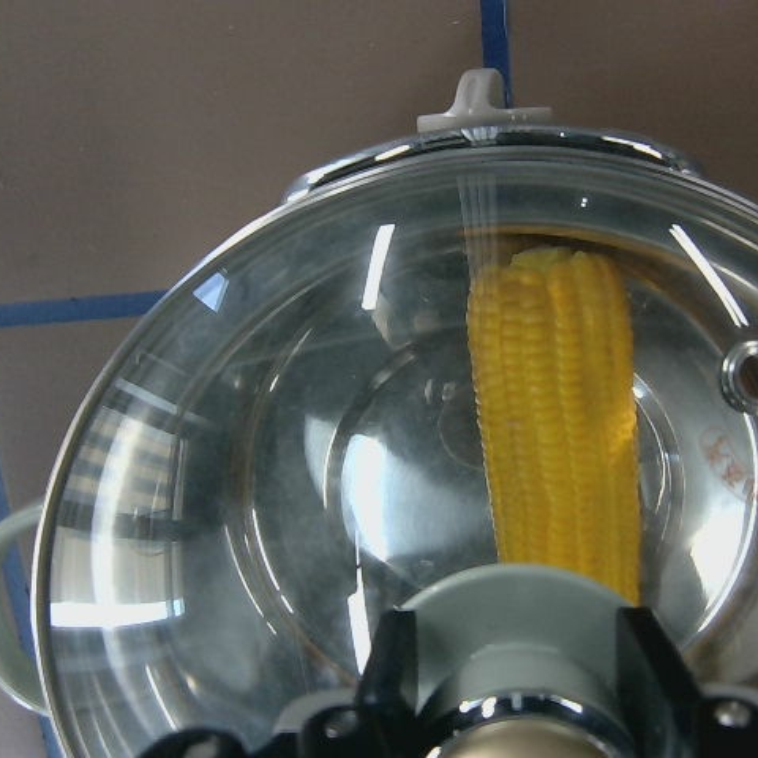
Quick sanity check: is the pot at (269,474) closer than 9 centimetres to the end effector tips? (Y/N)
N
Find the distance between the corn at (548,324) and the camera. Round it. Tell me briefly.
Depth: 21 centimetres.
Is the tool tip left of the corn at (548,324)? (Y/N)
Y
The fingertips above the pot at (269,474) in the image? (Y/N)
N.
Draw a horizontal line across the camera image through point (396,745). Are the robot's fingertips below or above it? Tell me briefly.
The robot's fingertips appear above point (396,745) in the camera image.
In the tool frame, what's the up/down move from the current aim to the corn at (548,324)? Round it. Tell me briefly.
Looks like 7 centimetres up.
